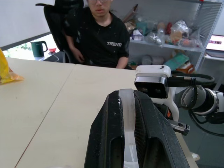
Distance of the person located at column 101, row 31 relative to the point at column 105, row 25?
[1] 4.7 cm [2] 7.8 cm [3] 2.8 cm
1
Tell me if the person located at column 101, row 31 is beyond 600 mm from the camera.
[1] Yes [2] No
1
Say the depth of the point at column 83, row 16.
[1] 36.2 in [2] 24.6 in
1
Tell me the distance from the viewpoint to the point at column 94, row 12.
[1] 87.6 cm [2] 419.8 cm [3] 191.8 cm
1
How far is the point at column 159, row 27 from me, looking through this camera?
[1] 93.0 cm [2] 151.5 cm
2
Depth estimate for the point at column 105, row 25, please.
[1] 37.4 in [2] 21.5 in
1
